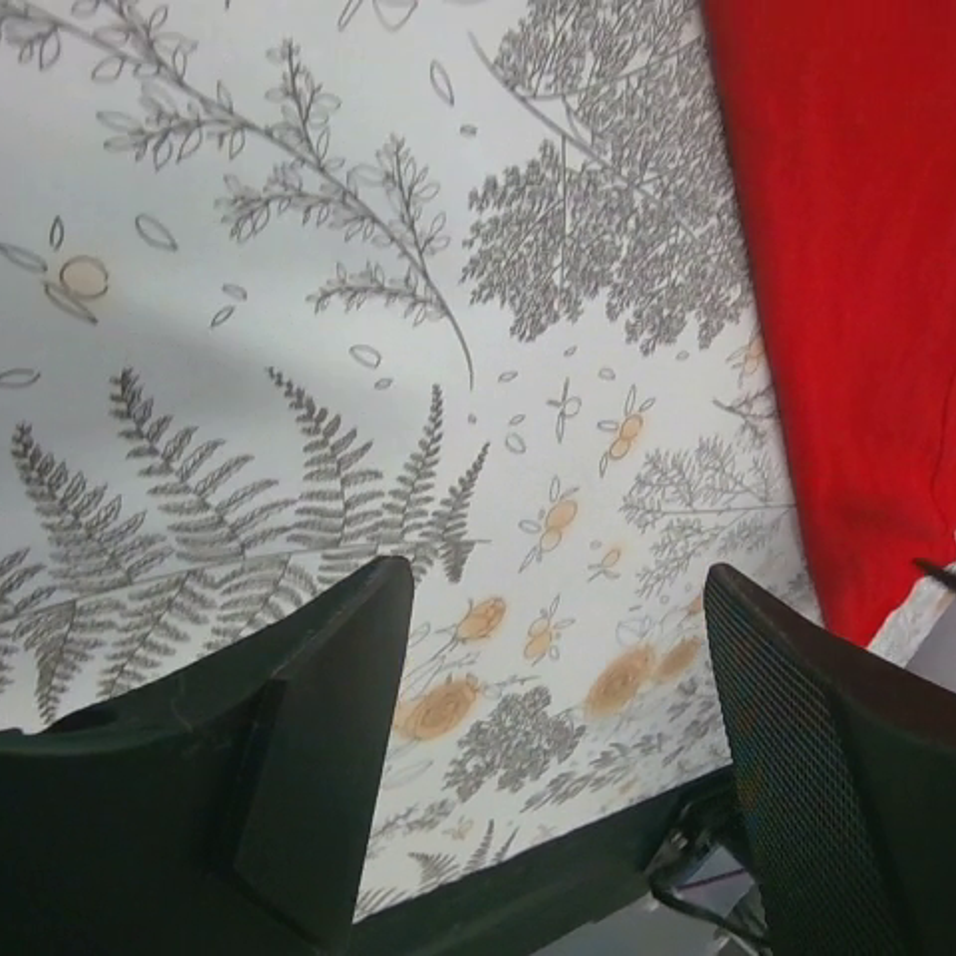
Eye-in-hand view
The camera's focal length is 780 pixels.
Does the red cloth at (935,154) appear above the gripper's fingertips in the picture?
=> yes
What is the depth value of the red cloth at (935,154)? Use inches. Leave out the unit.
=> 10.7
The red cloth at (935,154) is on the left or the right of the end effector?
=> right
